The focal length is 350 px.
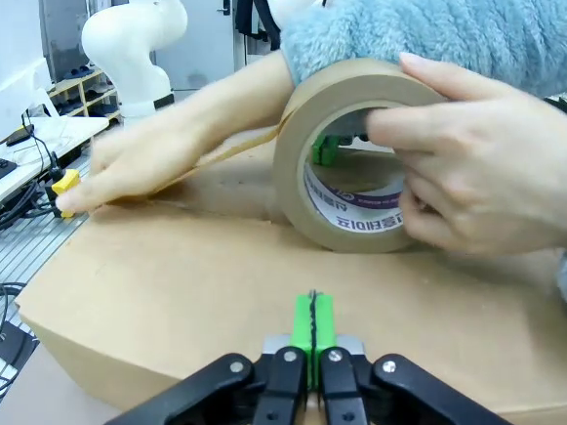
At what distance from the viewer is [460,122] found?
0.463ft

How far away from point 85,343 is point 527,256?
278mm

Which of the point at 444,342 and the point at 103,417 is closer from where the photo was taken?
the point at 444,342

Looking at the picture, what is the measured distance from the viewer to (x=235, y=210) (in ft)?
0.796

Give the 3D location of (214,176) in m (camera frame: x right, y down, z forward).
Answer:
(-0.058, -0.030, 0.285)

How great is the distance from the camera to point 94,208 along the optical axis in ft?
0.789

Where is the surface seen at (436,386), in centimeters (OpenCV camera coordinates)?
(4.4, 5.0, 8.5)

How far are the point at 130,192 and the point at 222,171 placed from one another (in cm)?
8.5

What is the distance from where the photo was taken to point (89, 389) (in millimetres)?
205

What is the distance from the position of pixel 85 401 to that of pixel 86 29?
54.3 centimetres

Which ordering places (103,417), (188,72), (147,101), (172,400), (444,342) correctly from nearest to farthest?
(172,400)
(444,342)
(103,417)
(147,101)
(188,72)

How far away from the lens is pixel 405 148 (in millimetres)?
162

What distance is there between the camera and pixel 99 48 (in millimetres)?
482

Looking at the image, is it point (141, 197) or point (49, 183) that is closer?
point (141, 197)

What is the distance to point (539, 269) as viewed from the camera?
188 millimetres

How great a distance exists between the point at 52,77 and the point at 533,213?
11.309ft

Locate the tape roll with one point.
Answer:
(347, 150)

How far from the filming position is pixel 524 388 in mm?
122
